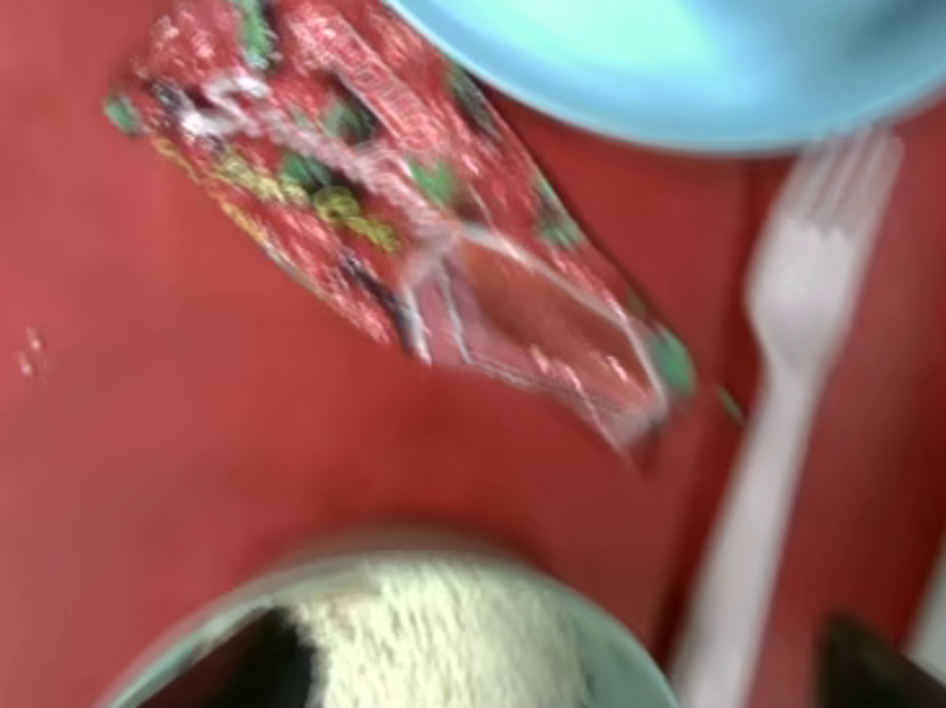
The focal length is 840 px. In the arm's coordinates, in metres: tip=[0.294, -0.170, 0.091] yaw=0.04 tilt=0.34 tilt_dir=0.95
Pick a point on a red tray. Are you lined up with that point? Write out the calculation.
Red tray: pixel (94, 487)
Spot straight below the gripper: (468, 424)
Error right in the picture ≈ -0.079 m
Error up in the picture ≈ -0.010 m
Picture right, in the arm's axes = (cos(yaw), sin(yaw)) = (cos(0.04), sin(0.04)) = (0.999, 0.040)
Picture up, in the arm's axes = (-sin(yaw), cos(yaw)) = (-0.040, 0.999)
Move = error right * picture right + error up * picture up = -0.079 * (0.999, 0.040) + (-0.010) * (-0.040, 0.999) = (-0.079, -0.013) m
Target = tip + move = (0.294, -0.170) + (-0.079, -0.013) = (0.215, -0.183) m
Distance to move = sqrt((-0.079)^2 + (-0.013)^2) = 0.080 m
Lined up (within 0.02 m)? 0.080 >= 0.02, so no
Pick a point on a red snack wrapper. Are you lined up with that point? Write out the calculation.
Red snack wrapper: pixel (347, 145)
Spot straight below the gripper: (468, 424)
Error right in the picture ≈ -0.024 m
Error up in the picture ≈ 0.061 m
Picture right, in the arm's axes = (cos(yaw), sin(yaw)) = (cos(0.04), sin(0.04)) = (0.999, 0.040)
Picture up, in the arm's axes = (-sin(yaw), cos(yaw)) = (-0.040, 0.999)
Move = error right * picture right + error up * picture up = -0.024 * (0.999, 0.040) + 0.061 * (-0.040, 0.999) = (-0.026, 0.060) m
Target = tip + move = (0.294, -0.170) + (-0.026, 0.060) = (0.268, -0.110) m
Distance to move = sqrt((-0.026)^2 + 0.060^2) = 0.065 m
Lined up (within 0.02 m)? 0.065 >= 0.02, so no
